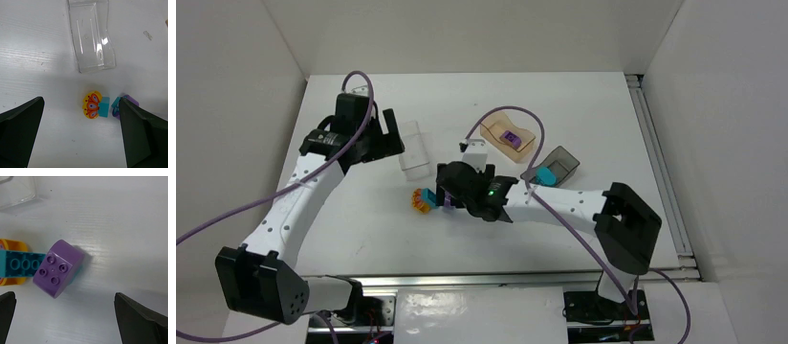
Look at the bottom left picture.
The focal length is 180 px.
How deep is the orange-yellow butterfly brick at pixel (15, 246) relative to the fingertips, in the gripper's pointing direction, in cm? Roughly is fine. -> About 10 centimeters.
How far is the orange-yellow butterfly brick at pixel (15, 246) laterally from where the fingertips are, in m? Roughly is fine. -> 0.07 meters to the left.
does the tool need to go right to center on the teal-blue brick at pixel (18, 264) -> No.
